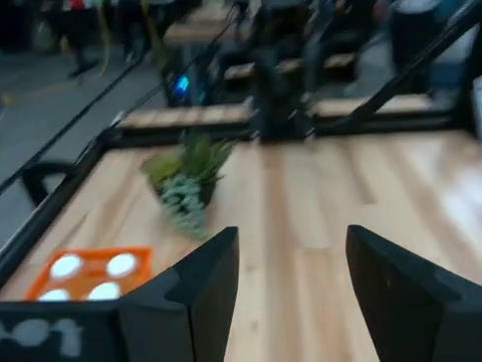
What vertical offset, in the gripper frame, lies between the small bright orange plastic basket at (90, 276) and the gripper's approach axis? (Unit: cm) Down 14.9 centimetres.
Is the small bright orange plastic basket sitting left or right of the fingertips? Left.
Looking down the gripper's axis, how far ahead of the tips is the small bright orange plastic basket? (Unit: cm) 18.6 centimetres.
